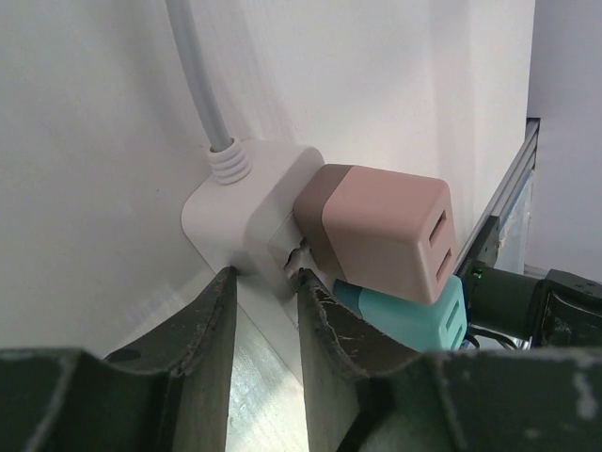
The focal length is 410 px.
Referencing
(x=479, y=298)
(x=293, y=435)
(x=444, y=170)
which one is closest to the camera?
(x=293, y=435)

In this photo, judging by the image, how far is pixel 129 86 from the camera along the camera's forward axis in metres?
0.115

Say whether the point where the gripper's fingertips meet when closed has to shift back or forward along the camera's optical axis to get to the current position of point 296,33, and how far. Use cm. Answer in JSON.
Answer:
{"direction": "forward", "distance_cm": 1.9}

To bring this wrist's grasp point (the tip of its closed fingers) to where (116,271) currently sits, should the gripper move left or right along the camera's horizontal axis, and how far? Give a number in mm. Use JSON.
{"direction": "left", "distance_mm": 46}

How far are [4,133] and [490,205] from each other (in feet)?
1.597

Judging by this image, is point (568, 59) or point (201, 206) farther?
point (568, 59)

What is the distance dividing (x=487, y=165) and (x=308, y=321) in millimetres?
405

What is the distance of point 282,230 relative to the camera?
13.3cm

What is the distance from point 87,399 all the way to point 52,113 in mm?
92

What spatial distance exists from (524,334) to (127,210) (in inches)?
15.27

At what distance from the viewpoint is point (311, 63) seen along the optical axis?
0.180 m

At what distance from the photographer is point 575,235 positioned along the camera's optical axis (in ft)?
2.216

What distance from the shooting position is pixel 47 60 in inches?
3.81

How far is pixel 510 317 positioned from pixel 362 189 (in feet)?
1.091

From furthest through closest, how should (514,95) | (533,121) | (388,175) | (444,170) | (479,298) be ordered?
(533,121), (514,95), (479,298), (444,170), (388,175)

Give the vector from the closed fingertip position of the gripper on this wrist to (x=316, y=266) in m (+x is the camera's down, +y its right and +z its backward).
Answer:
(-0.003, 0.018, -0.003)

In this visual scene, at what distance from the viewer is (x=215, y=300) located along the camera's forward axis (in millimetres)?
106

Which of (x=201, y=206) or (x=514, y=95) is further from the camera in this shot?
(x=514, y=95)

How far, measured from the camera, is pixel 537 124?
59.9cm

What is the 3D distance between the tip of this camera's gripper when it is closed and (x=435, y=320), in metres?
0.063

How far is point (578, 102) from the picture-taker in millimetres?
558

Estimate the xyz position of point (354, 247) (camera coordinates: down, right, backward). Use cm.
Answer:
(0.7, 1.7, -13.1)

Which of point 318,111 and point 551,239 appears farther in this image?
point 551,239

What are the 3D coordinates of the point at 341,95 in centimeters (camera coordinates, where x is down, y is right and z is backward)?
(-6.5, 2.0, -20.4)

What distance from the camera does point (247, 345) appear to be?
18.1 cm

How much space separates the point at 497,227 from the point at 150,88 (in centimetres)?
44.9

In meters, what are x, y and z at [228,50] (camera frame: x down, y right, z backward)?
(-0.062, -0.026, -0.142)
